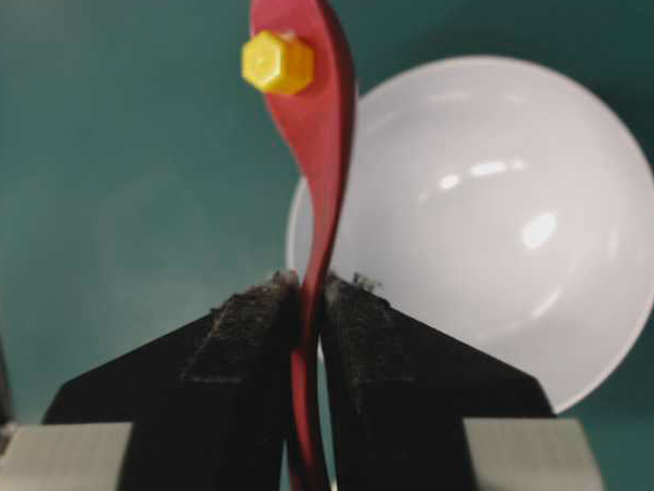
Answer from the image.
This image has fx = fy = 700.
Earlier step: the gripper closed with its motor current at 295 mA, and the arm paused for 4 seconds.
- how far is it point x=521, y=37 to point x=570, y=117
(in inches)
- About 3.0 in, straight-line.
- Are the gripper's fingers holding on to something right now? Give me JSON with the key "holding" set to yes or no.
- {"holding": "yes"}
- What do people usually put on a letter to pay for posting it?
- A postage stamp
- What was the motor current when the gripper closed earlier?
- 295 mA
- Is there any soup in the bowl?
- No, there is no soup in the bowl.
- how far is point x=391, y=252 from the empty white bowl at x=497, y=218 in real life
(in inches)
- The distance is about 2.0 in.
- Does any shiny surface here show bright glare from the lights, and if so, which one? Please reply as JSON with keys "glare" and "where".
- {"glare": true, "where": "inside the white bowl"}
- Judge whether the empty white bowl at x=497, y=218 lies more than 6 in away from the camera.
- yes
